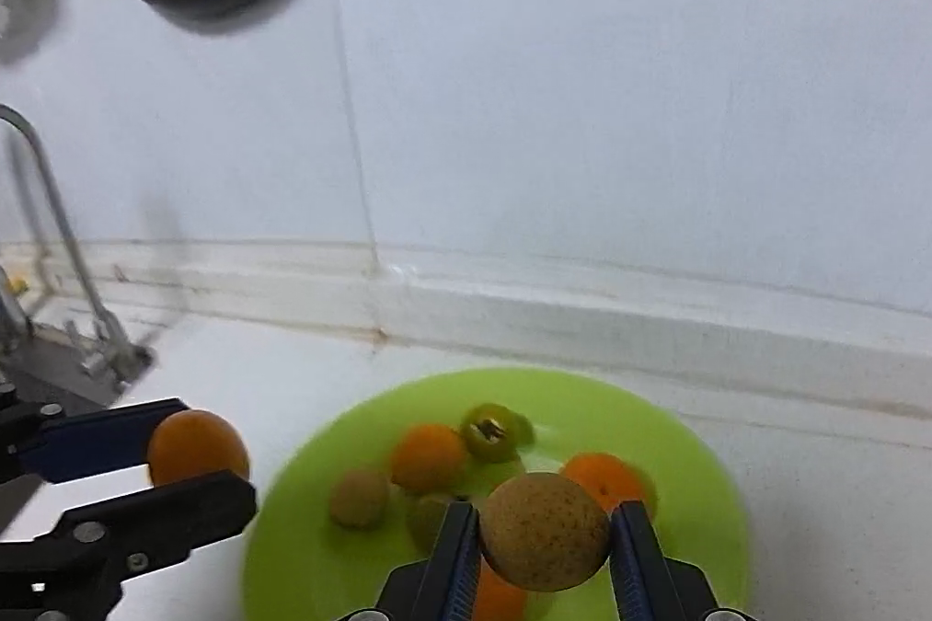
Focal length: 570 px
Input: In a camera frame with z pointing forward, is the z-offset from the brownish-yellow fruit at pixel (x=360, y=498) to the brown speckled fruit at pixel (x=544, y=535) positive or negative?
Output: negative
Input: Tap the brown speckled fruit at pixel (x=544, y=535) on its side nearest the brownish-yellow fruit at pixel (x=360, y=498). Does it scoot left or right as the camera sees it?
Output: right
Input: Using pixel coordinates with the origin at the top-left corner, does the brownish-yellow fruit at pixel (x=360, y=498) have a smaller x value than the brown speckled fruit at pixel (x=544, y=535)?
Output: yes
